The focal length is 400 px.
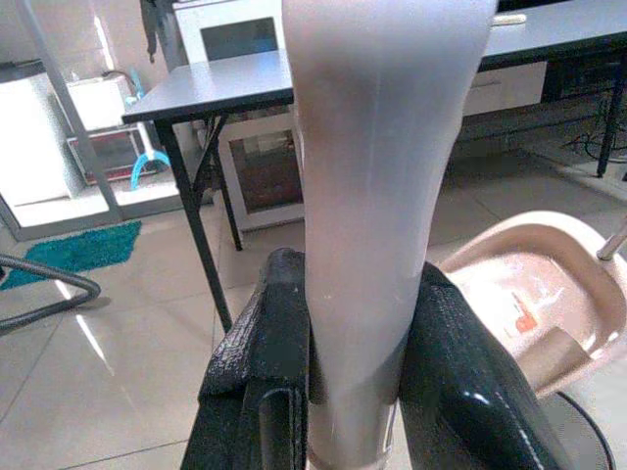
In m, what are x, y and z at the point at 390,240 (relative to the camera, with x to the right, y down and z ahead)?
(0.011, 0.001, 0.061)

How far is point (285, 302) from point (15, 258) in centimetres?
118.5

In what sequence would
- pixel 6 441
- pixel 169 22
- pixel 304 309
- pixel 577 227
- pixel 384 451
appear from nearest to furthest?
pixel 304 309
pixel 384 451
pixel 577 227
pixel 6 441
pixel 169 22

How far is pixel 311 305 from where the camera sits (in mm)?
68

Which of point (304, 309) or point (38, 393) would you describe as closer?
point (304, 309)

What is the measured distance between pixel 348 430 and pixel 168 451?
915mm

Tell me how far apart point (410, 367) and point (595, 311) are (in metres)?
0.629

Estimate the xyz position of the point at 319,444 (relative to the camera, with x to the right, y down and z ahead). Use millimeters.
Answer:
(1, 46, 87)

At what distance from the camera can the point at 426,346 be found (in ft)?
0.211

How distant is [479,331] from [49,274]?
3.987 ft

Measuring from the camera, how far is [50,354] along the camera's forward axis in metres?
1.084

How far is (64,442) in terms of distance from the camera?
0.874 meters

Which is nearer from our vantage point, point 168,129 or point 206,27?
point 168,129

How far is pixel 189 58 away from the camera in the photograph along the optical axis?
1129mm

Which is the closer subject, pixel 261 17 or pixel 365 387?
pixel 365 387

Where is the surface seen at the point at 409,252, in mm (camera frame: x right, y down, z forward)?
(15, 3, 64)

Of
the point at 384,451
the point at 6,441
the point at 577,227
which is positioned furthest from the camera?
the point at 6,441

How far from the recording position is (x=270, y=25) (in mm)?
1117

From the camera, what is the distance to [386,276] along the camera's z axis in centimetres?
6.3

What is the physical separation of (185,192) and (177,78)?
0.308m

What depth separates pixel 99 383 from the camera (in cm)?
98.2

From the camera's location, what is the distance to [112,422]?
89.5cm
